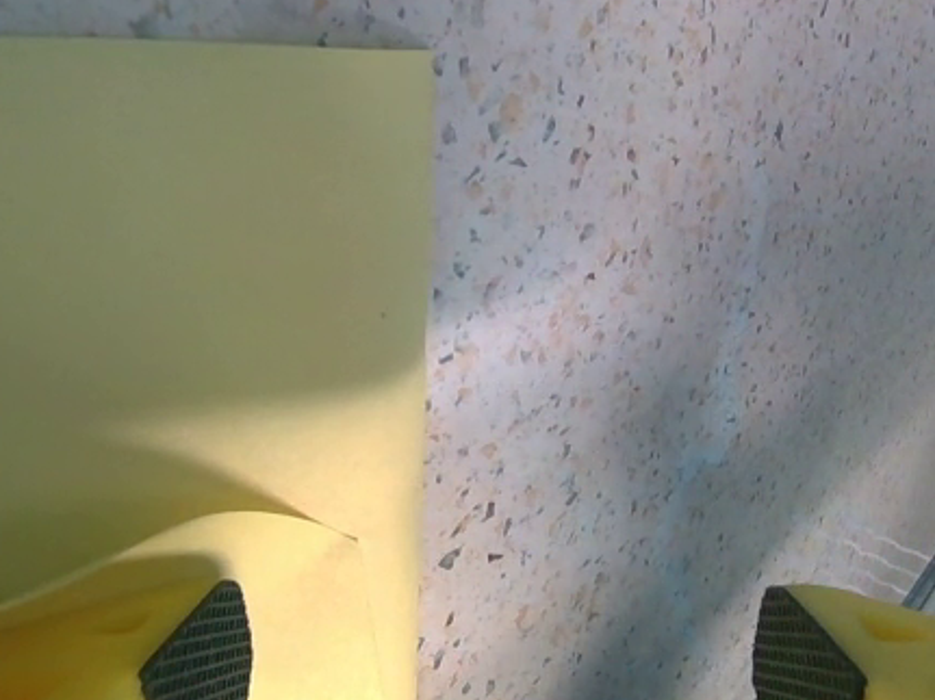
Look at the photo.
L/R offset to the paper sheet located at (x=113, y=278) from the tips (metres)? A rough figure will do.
left: 0.04 m
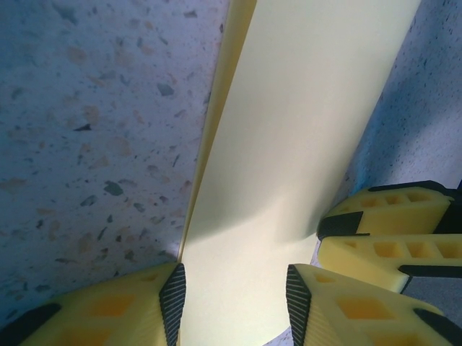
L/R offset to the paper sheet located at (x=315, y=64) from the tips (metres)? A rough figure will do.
right: 0.03 m
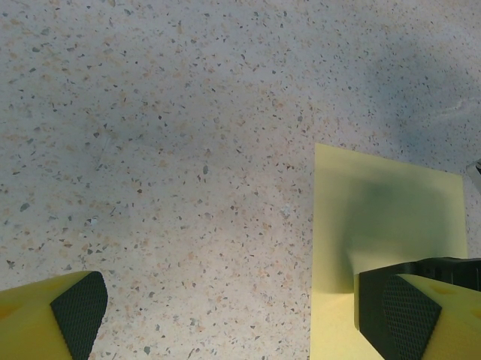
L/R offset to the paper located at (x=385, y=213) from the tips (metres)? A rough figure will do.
right: 0.12 m
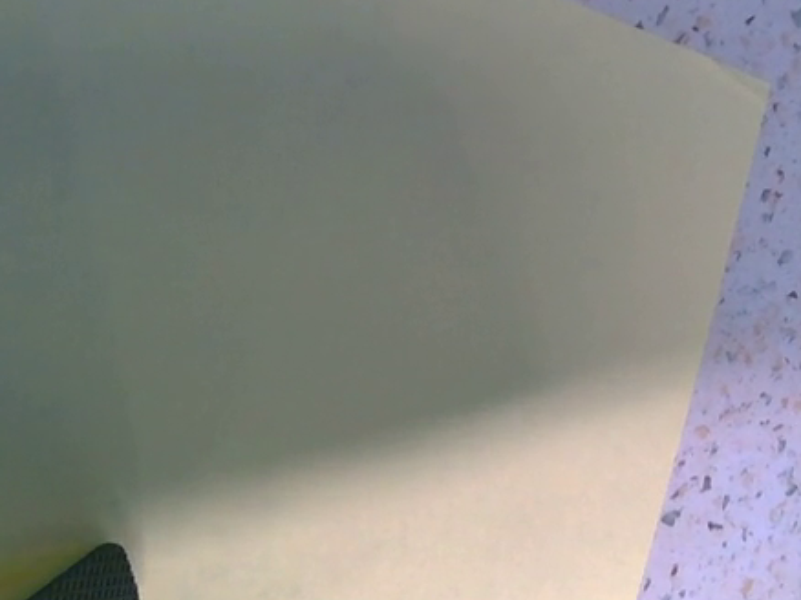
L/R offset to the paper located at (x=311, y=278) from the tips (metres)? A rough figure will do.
left: 0.02 m
